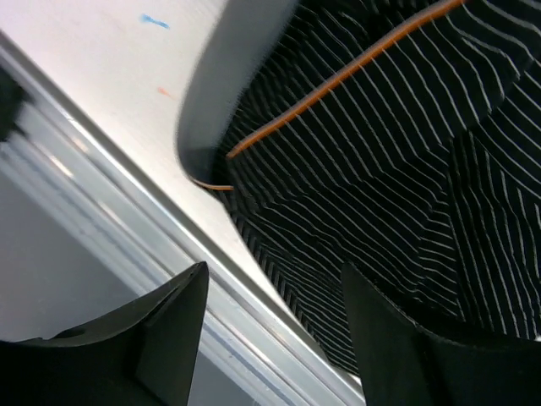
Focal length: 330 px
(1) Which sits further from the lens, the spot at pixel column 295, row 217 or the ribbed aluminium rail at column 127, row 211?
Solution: The ribbed aluminium rail at column 127, row 211.
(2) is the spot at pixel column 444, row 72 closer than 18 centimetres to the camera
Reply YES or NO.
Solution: YES.
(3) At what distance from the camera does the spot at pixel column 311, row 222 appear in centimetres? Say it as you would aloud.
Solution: Eighteen centimetres.
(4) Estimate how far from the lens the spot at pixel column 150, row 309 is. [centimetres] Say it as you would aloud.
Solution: Nine centimetres.
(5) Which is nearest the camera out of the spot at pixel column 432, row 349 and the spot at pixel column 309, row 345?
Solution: The spot at pixel column 432, row 349.
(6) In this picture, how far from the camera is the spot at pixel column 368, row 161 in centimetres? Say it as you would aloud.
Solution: Fifteen centimetres.
